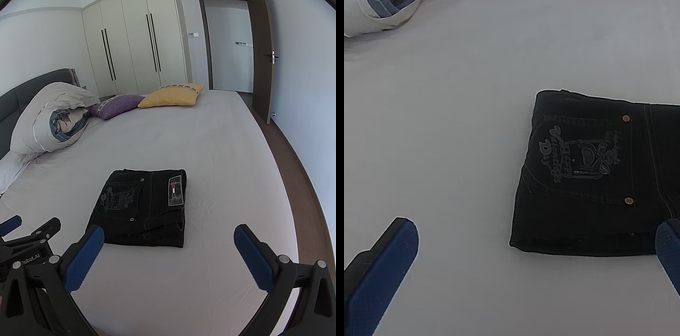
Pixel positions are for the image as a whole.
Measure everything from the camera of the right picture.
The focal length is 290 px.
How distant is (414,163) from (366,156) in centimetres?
10.8

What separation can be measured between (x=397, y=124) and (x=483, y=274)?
0.345 metres

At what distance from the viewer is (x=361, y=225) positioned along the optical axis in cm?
40.4

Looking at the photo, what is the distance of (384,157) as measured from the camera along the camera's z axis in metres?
0.489

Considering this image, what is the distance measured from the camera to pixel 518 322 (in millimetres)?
310

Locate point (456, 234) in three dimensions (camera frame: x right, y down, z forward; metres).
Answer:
(-0.077, 0.092, 0.390)

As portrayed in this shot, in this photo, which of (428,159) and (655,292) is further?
(428,159)

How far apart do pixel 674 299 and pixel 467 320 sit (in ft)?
0.831

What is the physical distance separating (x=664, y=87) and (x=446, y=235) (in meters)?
0.512

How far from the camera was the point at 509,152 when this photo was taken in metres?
0.475

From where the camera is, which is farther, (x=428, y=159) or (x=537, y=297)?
(x=428, y=159)

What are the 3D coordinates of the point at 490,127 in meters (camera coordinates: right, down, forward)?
(-0.039, -0.072, 0.516)

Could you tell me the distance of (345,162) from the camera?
488mm

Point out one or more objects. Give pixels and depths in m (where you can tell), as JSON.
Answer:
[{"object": "pants", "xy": [615, 178]}, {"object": "bed", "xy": [452, 117], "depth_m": 0.544}]

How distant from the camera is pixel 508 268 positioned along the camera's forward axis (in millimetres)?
354

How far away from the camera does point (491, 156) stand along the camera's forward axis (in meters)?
0.474

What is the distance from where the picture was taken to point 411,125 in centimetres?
53.6
